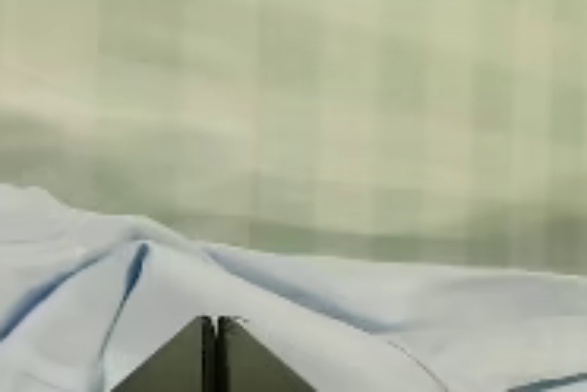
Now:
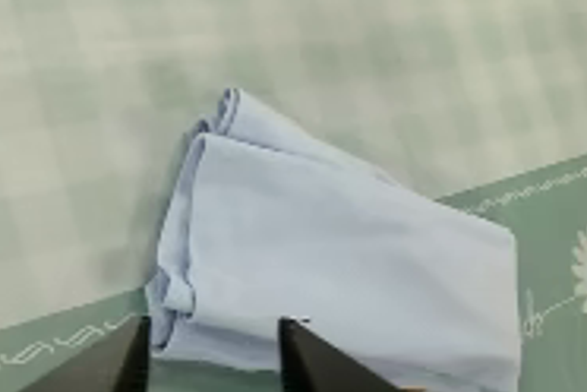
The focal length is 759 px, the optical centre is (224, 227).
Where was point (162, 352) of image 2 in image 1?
out of view
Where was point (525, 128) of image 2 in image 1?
out of view
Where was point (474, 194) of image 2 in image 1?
out of view
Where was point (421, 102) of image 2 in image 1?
out of view
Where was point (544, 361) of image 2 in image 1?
out of view
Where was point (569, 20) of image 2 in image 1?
out of view
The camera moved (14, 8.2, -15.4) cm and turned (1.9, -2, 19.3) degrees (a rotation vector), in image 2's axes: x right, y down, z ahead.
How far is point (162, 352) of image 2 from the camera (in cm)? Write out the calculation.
Match in image 1: out of view, so can't triangulate
Estimated depth ≈ 49.1 cm
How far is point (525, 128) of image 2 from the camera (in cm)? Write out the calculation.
Match in image 1: out of view, so can't triangulate
Estimated depth ≈ 76.4 cm
